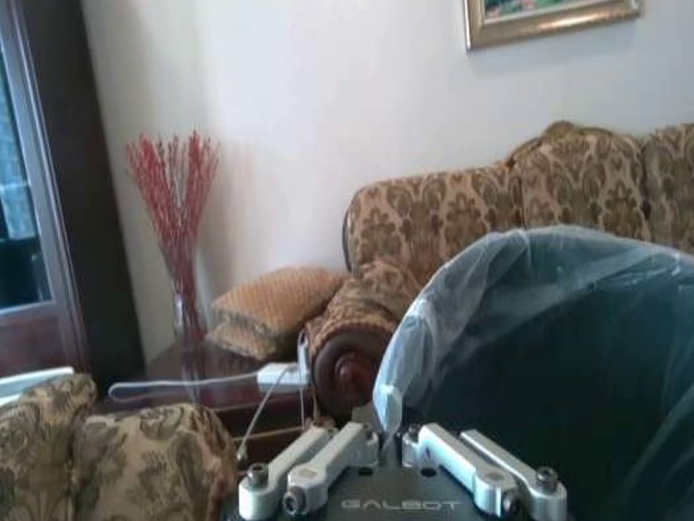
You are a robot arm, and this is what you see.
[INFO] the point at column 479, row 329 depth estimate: 0.24 m
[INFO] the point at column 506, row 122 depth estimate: 2.10 m
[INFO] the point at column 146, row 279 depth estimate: 2.27 m
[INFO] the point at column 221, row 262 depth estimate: 2.23 m
